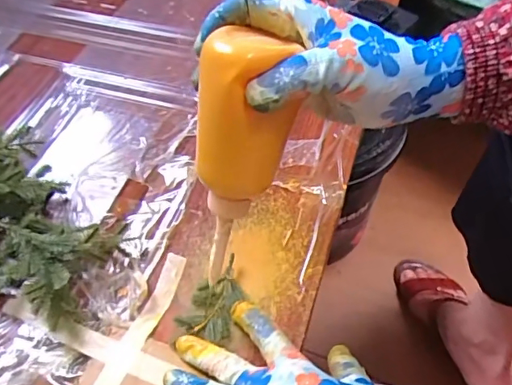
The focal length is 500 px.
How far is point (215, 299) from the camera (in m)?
0.404
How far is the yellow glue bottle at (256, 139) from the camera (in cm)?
32.8
